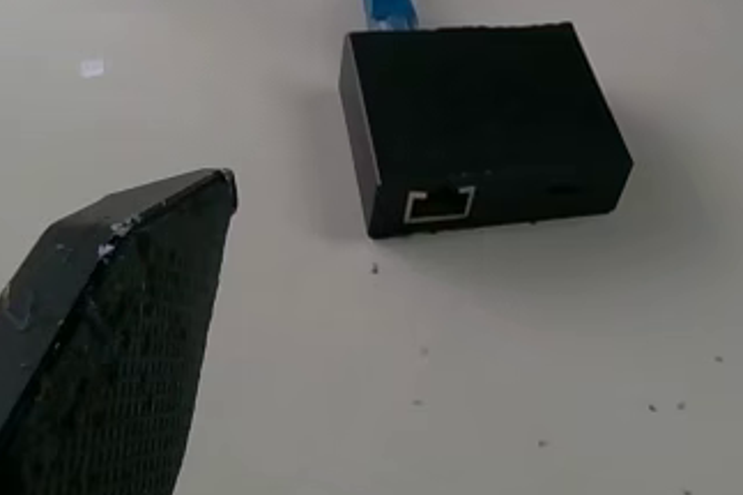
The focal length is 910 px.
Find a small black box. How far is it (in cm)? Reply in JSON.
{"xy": [479, 125], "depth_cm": 18.9}
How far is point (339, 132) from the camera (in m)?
0.207
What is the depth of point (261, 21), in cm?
22.6
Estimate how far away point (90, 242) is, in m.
0.073
